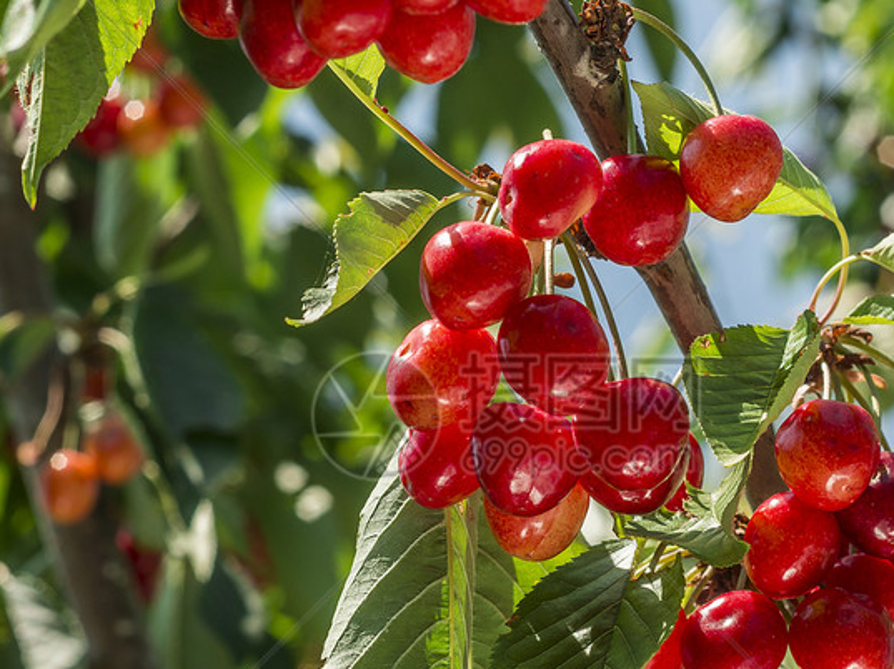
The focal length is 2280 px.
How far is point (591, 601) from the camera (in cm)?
43.3
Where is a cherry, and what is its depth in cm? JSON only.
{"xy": [635, 443], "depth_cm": 42.5}
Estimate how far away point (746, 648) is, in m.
0.439
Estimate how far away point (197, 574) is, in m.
0.873
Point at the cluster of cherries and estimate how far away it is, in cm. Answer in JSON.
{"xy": [558, 340], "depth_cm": 42.3}
